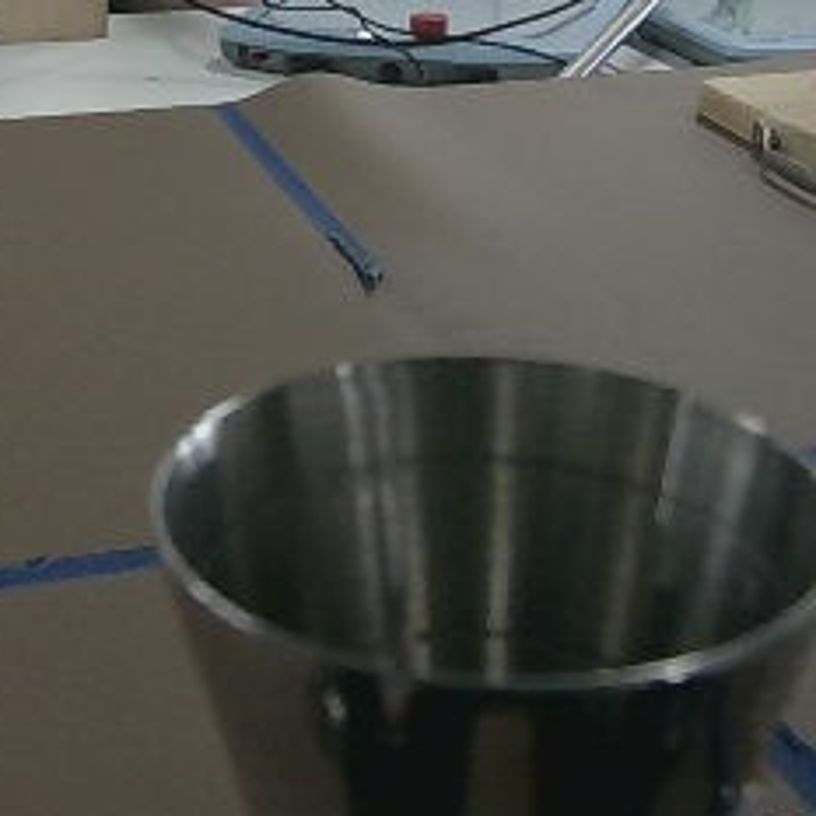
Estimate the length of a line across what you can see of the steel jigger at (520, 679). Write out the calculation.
Physical size: about 6.3 cm
Opposite edges: (204, 679), (793, 679)
Size in the image = 793 - 204 = 589 px
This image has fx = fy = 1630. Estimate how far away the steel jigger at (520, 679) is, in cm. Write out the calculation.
Distance = focal length * physical size / size in the image = 1630 * 6.3 / 589 = 17.4 cm
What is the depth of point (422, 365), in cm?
21.2
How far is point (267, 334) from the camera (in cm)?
52.8
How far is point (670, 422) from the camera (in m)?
0.206
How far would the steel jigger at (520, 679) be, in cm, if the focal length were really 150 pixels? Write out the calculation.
Distance = focal length * physical size / size in the image = 150 * 6.3 / 589 = 1.6 cm
